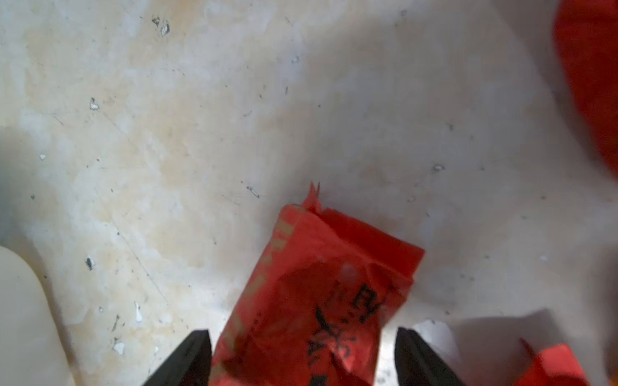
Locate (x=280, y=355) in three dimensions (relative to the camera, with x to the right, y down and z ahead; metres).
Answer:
(-0.010, 0.050, 0.091)

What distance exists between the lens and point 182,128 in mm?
126

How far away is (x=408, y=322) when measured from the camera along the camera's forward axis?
4.57 inches

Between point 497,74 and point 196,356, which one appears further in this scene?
point 497,74

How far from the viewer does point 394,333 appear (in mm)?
117

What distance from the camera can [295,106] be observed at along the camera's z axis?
4.59 inches

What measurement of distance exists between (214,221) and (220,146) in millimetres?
32

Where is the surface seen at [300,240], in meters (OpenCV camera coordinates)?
(-0.003, 0.015, 0.095)

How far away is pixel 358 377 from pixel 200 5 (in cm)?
15.1

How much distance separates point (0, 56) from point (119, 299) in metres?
0.143

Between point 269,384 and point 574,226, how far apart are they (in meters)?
0.115

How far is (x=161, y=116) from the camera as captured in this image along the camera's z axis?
0.127 meters

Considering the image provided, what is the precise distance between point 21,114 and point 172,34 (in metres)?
0.102

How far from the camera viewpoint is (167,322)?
13.5 centimetres

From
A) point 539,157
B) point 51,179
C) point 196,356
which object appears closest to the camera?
point 196,356

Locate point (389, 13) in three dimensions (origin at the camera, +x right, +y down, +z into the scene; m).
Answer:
(0.030, -0.064, 0.109)

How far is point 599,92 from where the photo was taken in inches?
3.78

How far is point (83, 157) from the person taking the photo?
0.136m

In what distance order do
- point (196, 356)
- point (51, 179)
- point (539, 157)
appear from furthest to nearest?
point (51, 179), point (539, 157), point (196, 356)

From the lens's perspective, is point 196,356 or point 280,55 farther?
point 280,55

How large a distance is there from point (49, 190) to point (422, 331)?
7.76 inches

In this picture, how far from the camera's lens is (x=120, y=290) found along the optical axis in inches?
5.45

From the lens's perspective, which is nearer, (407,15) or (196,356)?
(196,356)
